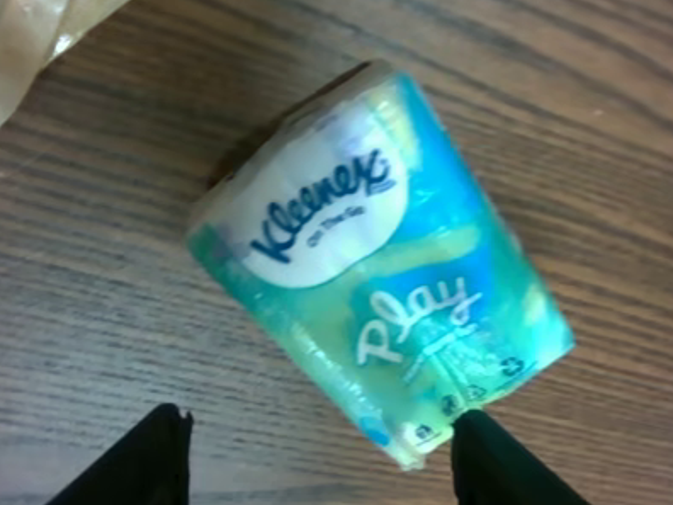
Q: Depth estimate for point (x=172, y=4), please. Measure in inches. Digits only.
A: 4.3
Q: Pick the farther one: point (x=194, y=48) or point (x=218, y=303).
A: point (x=218, y=303)
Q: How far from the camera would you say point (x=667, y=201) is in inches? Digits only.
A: 5.6
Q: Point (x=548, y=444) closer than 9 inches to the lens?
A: Yes.
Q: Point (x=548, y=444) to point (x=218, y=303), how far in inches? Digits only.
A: 4.2
